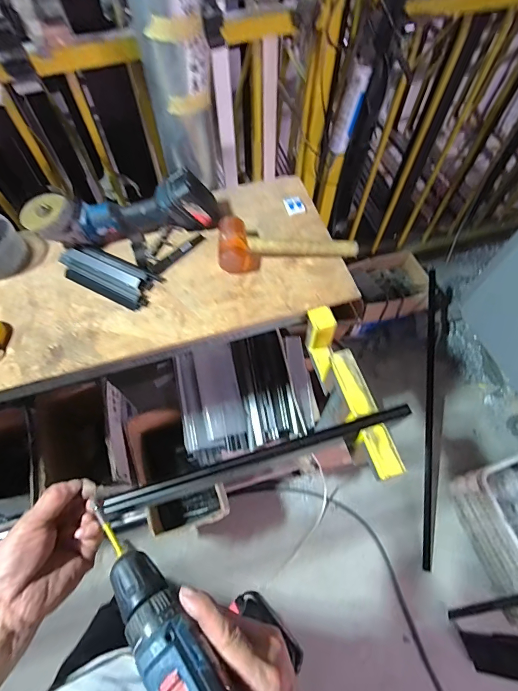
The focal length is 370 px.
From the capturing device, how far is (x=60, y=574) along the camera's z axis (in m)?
0.345

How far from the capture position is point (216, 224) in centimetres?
80.8

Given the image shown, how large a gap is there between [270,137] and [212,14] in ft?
1.468

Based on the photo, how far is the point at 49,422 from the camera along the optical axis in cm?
108.6

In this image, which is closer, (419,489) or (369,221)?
(419,489)

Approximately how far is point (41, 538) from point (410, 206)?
65.66 inches

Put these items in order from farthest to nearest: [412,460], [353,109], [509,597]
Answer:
[412,460], [509,597], [353,109]

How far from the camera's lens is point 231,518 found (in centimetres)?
138.9

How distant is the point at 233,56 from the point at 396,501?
1.865m

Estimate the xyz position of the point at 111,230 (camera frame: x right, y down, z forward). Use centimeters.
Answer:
(-30.2, -23.5, 76.3)

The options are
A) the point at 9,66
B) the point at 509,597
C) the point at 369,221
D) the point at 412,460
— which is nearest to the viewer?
the point at 9,66

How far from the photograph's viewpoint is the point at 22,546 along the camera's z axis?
33.5 cm

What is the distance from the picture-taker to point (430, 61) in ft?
5.923

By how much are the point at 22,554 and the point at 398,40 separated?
45.80 inches

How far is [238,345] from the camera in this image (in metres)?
1.114

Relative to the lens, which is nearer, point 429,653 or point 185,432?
point 185,432

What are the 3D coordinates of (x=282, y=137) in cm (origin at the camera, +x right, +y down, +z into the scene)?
(11.7, -102.1, 182.2)

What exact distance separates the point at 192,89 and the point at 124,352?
495 mm

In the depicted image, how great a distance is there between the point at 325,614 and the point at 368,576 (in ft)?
0.643

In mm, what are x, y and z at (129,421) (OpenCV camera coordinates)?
(-398, 233, 1145)

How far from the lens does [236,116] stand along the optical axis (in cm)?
163.4

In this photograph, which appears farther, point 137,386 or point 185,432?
point 137,386

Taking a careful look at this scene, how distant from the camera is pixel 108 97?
35.20 inches
